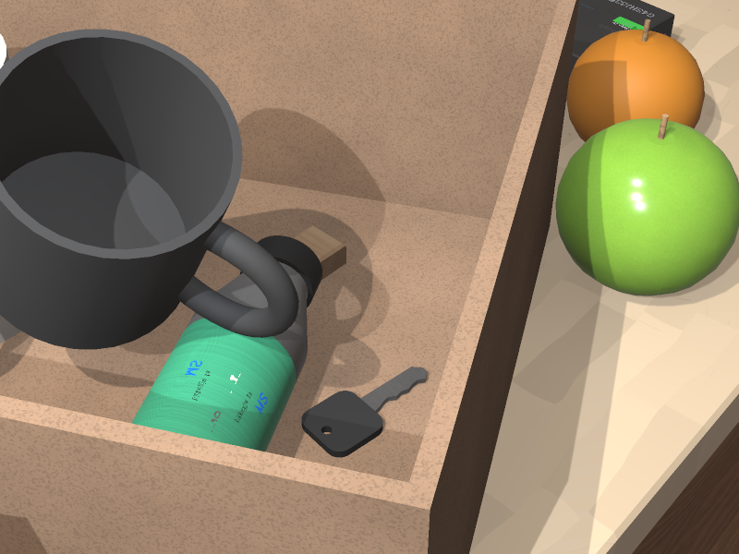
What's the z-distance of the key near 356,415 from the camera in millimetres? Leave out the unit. 420
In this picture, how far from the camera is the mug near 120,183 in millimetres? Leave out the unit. 418
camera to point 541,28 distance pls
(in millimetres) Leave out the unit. 448
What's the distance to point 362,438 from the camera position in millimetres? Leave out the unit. 412
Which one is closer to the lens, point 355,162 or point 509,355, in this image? point 509,355
